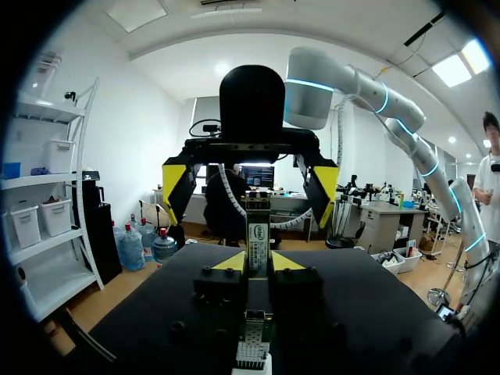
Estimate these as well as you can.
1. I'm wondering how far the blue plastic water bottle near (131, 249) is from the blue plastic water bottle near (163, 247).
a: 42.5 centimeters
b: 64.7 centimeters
a
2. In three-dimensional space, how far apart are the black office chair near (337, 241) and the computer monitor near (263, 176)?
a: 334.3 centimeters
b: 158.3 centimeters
b
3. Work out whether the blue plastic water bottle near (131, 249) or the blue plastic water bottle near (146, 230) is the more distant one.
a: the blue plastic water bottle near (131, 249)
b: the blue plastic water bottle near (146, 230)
b
